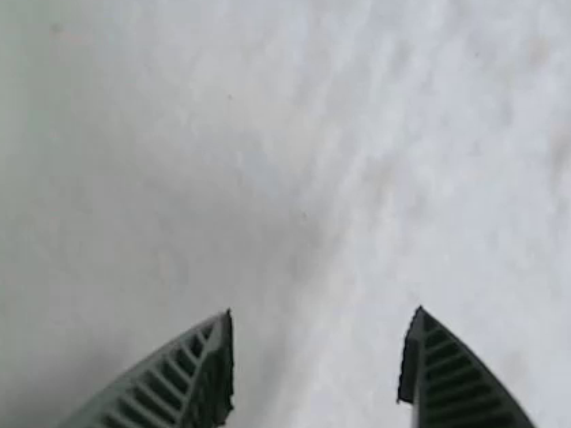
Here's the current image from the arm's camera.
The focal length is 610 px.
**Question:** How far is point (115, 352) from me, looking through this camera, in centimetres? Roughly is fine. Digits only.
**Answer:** 16

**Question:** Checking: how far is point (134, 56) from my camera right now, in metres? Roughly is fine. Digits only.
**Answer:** 0.16

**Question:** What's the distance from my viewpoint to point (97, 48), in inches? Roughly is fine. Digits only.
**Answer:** 7

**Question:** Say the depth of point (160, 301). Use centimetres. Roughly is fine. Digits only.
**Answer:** 16

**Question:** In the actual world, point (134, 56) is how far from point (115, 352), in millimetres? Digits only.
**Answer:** 79

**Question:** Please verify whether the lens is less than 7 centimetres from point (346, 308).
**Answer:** No.

